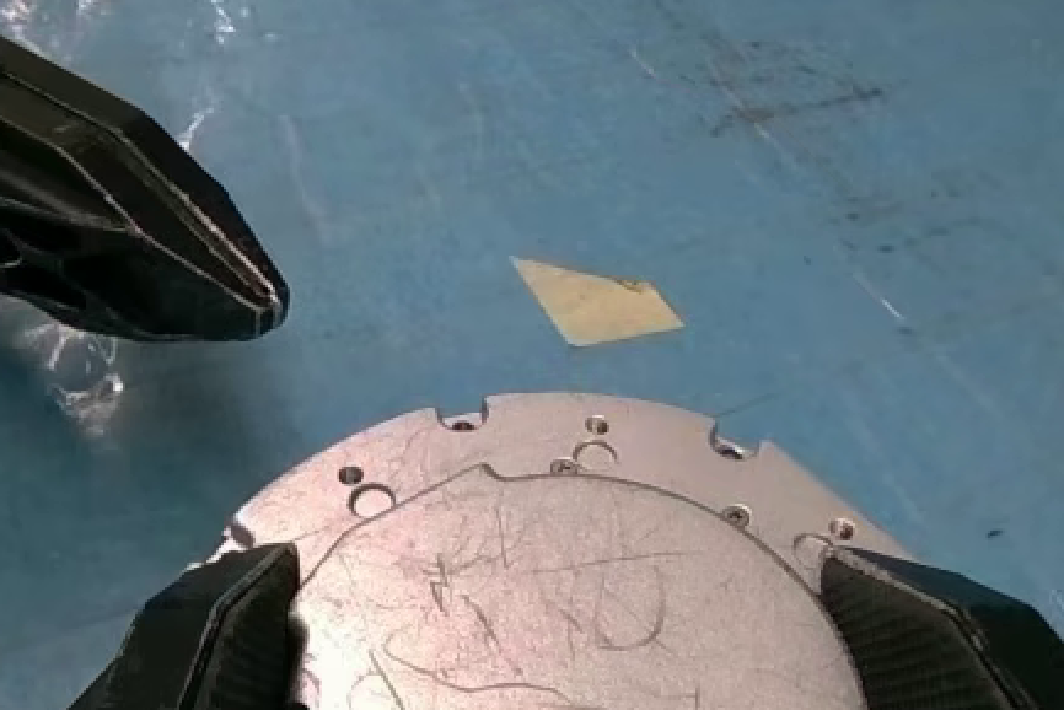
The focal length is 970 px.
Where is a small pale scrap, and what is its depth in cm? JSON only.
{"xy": [598, 310], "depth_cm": 19.2}
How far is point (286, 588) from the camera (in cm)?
9.8
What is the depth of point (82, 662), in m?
0.140
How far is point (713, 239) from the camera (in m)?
0.208
